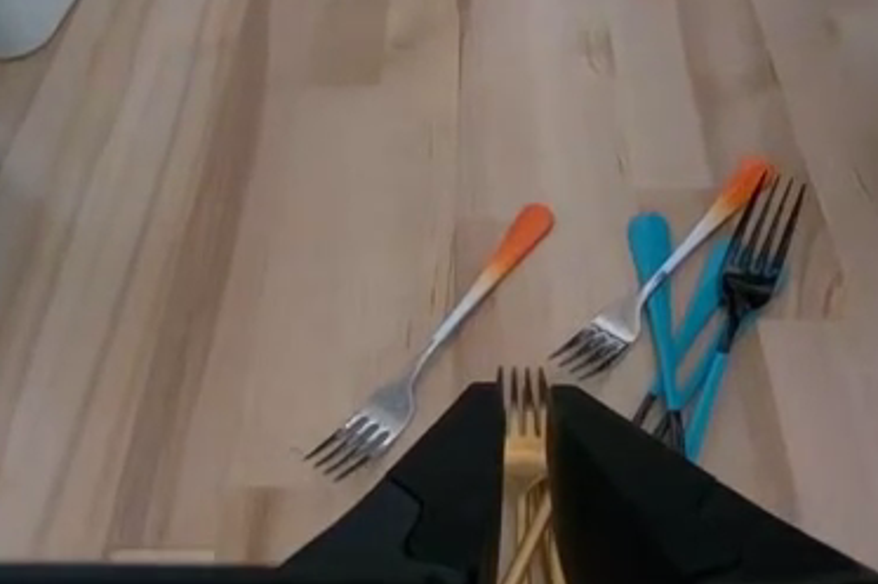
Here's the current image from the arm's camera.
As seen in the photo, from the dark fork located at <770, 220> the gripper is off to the left.
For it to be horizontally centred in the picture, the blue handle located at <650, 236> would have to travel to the left.
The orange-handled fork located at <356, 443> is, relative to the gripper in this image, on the left.
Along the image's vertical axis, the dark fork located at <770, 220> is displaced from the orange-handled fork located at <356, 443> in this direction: up.
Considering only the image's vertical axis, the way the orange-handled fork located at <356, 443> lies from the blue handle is down.
